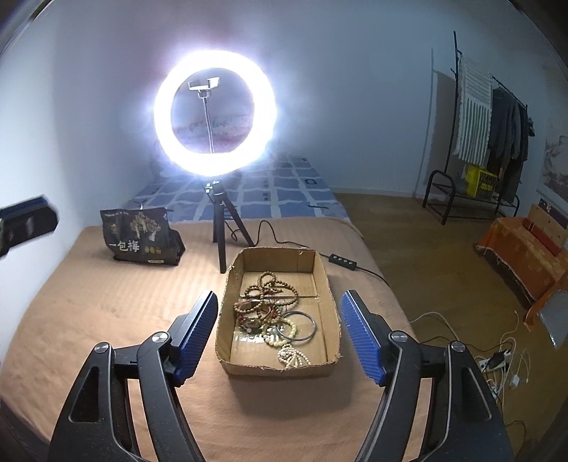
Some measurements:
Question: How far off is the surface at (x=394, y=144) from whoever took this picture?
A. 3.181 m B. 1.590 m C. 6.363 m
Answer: B

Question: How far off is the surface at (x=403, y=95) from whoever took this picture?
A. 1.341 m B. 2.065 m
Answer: A

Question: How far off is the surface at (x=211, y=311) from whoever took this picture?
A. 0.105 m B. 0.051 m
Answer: A

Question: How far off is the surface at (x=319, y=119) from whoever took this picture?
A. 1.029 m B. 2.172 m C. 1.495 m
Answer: C

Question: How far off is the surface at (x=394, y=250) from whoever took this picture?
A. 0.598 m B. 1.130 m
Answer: B

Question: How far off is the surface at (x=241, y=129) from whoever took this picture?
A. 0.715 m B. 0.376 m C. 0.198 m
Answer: B

